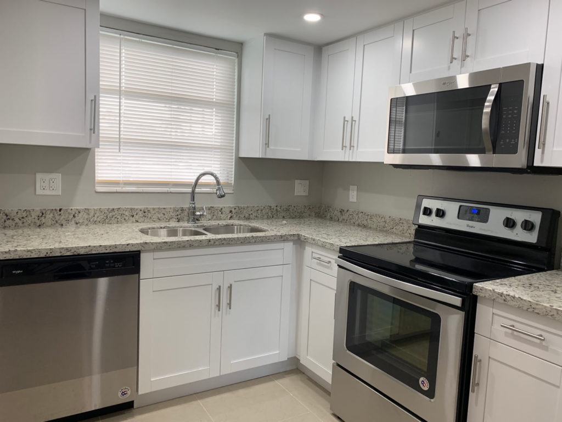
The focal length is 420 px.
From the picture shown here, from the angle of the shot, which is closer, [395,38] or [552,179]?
[552,179]

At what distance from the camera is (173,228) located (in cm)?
265

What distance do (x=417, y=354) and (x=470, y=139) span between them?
0.95 m

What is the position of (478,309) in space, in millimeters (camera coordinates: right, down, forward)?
(730, 363, 1554)

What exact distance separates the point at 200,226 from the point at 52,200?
33.9 inches

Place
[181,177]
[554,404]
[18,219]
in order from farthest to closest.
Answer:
[181,177] > [18,219] > [554,404]

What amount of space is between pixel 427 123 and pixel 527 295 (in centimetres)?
95

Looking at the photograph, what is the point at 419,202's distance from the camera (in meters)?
2.39

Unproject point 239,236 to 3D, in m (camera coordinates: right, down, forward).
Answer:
(-0.23, 0.14, 2.37)

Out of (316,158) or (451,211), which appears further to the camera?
(316,158)

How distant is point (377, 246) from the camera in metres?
2.20

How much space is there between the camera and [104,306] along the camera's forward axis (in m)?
2.01

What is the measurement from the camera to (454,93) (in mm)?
1909

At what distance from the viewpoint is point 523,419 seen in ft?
4.64

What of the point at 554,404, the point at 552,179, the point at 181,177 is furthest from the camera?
the point at 181,177

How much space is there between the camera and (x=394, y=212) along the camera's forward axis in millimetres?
2693

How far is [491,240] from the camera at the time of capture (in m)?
2.00

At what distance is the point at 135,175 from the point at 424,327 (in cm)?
191

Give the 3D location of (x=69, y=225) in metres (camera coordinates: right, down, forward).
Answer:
(-1.22, 0.08, 2.43)

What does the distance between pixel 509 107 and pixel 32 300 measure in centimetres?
217

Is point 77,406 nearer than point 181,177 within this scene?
Yes

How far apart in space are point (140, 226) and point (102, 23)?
3.94ft

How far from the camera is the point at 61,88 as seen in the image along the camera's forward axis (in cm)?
206
